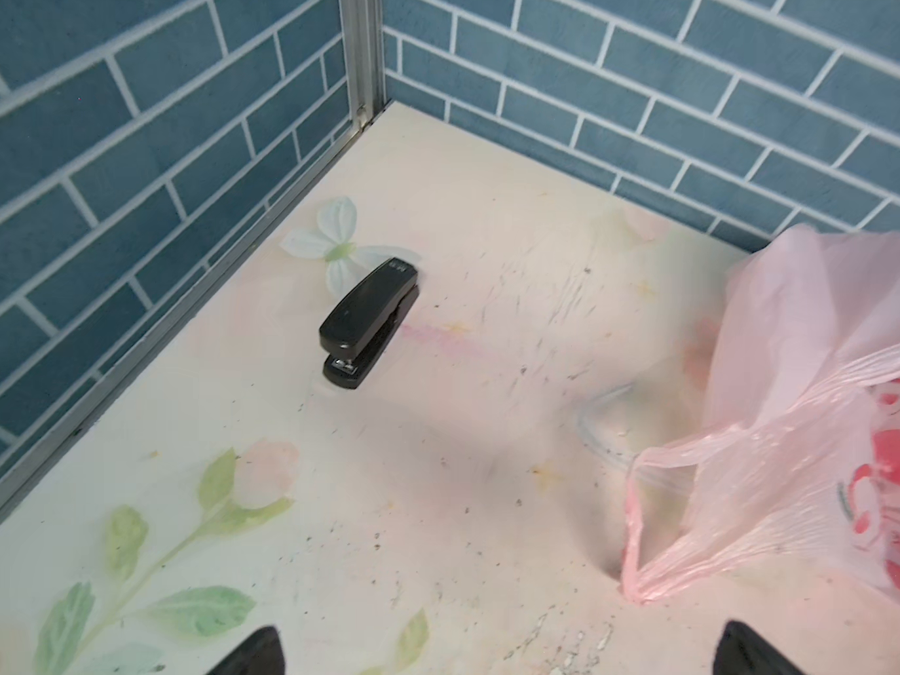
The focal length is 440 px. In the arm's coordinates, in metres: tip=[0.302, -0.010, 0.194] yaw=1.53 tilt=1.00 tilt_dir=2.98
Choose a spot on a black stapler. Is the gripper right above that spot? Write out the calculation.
Black stapler: pixel (358, 328)
Going straight down, the gripper lands at: (432, 659)
Offset right in the picture ≈ -0.066 m
Offset up in the picture ≈ 0.185 m
Picture right, in the arm's axes = (cos(yaw), sin(yaw)) = (cos(1.53), sin(1.53)) = (0.041, 0.999)
Picture up, in the arm's axes = (-sin(yaw), cos(yaw)) = (-0.999, 0.041)
Move = offset right × picture right + offset up × picture up = -0.066 × (0.041, 0.999) + 0.185 × (-0.999, 0.041) = (-0.188, -0.058) m
Target = tip + move = (0.302, -0.010) + (-0.188, -0.058) = (0.114, -0.068) m
Distance to move = √((-0.188)² + (-0.058)²) = 0.197 m
Lined up (within 0.02 m)? 0.197 ≥ 0.02, so no
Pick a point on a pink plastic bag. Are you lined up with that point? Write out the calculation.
Pink plastic bag: pixel (847, 372)
Going straight down, the gripper lands at: (432, 659)
Offset right in the picture ≈ 0.217 m
Offset up in the picture ≈ 0.126 m
Picture right, in the arm's axes = (cos(yaw), sin(yaw)) = (cos(1.53), sin(1.53)) = (0.041, 0.999)
Picture up, in the arm's axes = (-sin(yaw), cos(yaw)) = (-0.999, 0.041)
Move = offset right × picture right + offset up × picture up = 0.217 × (0.041, 0.999) + 0.126 × (-0.999, 0.041) = (-0.117, 0.222) m
Target = tip + move = (0.302, -0.010) + (-0.117, 0.222) = (0.185, 0.212) m
Distance to move = √((-0.117)² + 0.222²) = 0.251 m
Lined up (within 0.02 m)? 0.251 ≥ 0.02, so no
